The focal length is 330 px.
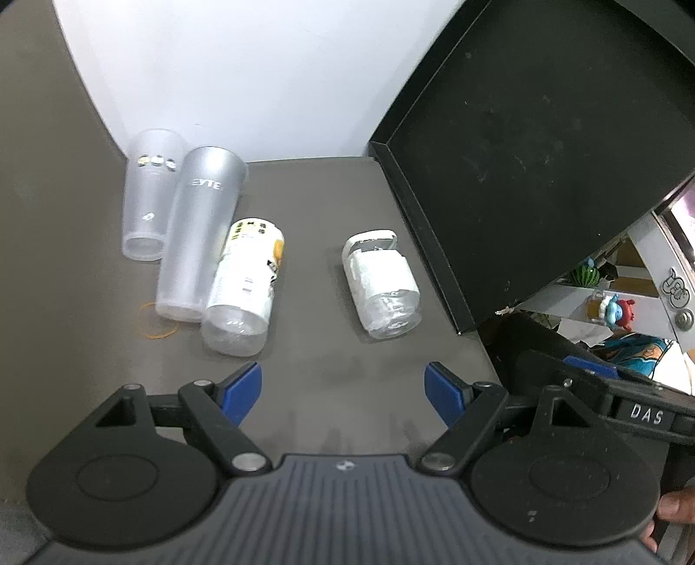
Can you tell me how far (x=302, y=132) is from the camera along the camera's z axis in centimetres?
43.2

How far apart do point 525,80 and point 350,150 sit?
0.295m

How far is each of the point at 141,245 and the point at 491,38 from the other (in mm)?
467

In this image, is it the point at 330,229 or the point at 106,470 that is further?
the point at 330,229

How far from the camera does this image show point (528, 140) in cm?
27.7

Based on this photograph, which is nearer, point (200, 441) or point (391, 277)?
point (200, 441)

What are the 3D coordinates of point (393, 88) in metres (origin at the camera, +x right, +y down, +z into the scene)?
(0.069, -0.286, 0.391)

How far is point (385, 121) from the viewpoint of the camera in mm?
441

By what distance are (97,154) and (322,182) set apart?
0.299 metres

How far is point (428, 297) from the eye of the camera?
384 mm

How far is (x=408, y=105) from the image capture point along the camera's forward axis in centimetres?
41.6

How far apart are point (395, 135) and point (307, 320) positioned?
325mm

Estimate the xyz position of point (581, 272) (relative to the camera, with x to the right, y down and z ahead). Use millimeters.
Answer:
(260, -22, 288)

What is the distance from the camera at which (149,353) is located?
26.9cm

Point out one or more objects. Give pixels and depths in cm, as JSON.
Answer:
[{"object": "large black box", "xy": [534, 144], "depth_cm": 27.2}, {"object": "grey table", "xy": [329, 391], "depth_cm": 30.2}, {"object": "shorter frosted cup", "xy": [150, 201], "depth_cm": 28.4}, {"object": "taller frosted cup", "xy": [198, 234], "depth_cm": 28.3}, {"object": "labelled bottle", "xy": [243, 286], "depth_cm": 27.3}, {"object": "white wall", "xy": [243, 73], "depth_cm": 32.4}]

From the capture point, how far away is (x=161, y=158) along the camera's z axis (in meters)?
0.307

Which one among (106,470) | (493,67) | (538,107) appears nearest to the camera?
(106,470)

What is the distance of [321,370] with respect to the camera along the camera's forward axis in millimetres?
310
